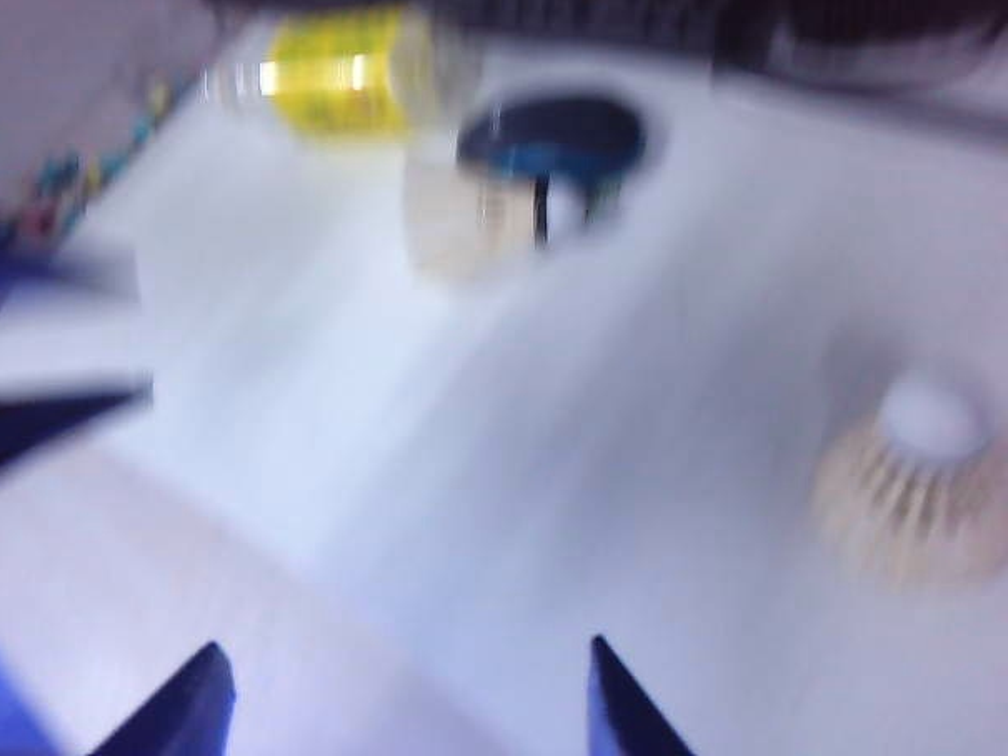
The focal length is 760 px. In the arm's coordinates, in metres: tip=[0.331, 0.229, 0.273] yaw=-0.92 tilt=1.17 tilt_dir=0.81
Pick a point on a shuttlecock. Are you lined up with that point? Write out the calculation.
Shuttlecock: pixel (910, 498)
Going straight down, the gripper lands: below the picture
Offset right in the picture ≈ 0.087 m
Offset up in the picture ≈ 0.072 m
Picture right, in the arm's axes = (cos(yaw), sin(yaw)) = (cos(-0.92), sin(-0.92)) = (0.606, -0.796)
Picture up, in the arm's axes = (-sin(yaw), cos(yaw)) = (0.796, 0.606)
Move = offset right × picture right + offset up × picture up = 0.087 × (0.606, -0.796) + 0.072 × (0.796, 0.606) = (0.110, -0.026) m
Goal = tip + move = (0.331, 0.229) + (0.110, -0.026) = (0.441, 0.203) m
Distance to move = √(0.110² + (-0.026)²) = 0.113 m
Lined up (within 0.02 m)? 0.113 ≥ 0.02, so no
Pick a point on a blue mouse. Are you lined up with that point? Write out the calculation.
Blue mouse: pixel (580, 139)
Going straight down, the gripper lands: below the picture
Offset right in the picture ≈ -0.003 m
Offset up in the picture ≈ 0.263 m
Picture right, in the arm's axes = (cos(yaw), sin(yaw)) = (cos(-0.92), sin(-0.92)) = (0.606, -0.796)
Picture up, in the arm's axes = (-sin(yaw), cos(yaw)) = (0.796, 0.606)
Move = offset right × picture right + offset up × picture up = -0.003 × (0.606, -0.796) + 0.263 × (0.796, 0.606) = (0.208, 0.162) m
Goal = tip + move = (0.331, 0.229) + (0.208, 0.162) = (0.539, 0.391) m
Distance to move = √(0.208² + 0.162²) = 0.264 m
Lined up (within 0.02 m)? 0.264 ≥ 0.02, so no
